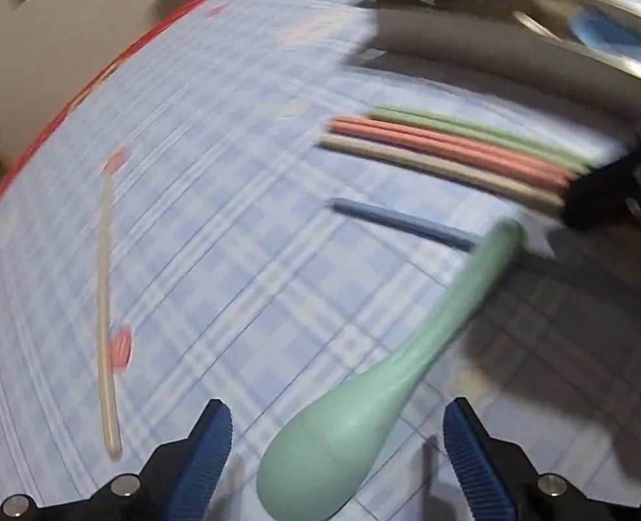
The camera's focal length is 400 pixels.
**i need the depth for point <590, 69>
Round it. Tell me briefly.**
16 centimeters, roughly.

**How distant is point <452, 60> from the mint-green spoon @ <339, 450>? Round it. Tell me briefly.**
Best guess: 23 centimeters.

